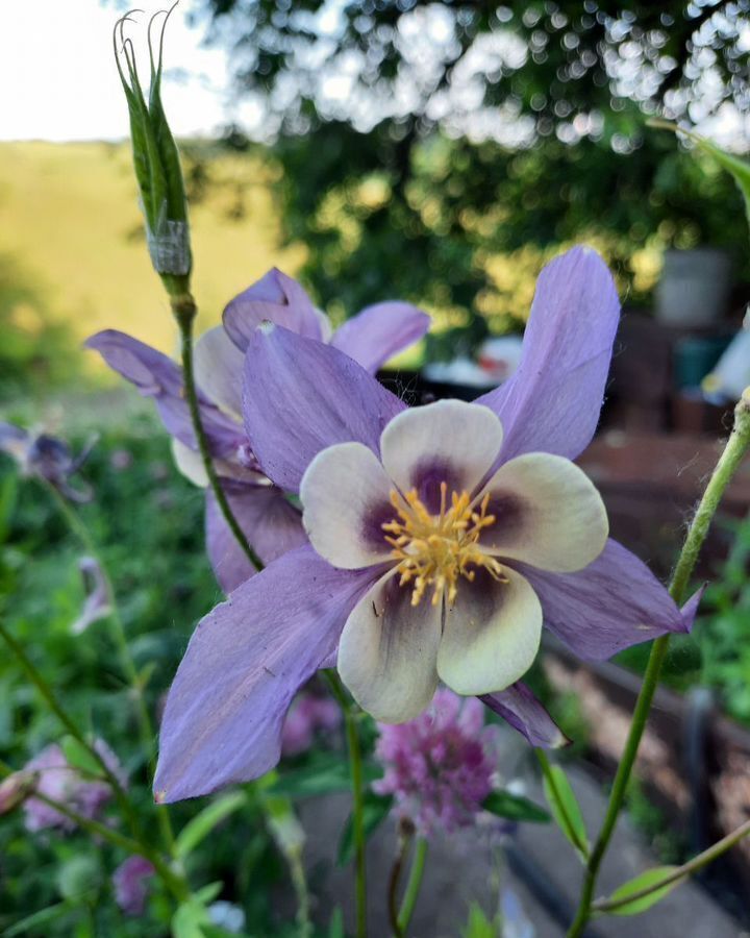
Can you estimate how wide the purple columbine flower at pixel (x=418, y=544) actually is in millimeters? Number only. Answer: 81
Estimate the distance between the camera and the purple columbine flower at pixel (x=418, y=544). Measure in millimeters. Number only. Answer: 143
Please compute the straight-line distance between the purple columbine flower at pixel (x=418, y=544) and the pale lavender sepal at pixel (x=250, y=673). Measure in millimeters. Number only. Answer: 27
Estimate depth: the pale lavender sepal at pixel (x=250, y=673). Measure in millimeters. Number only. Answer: 136
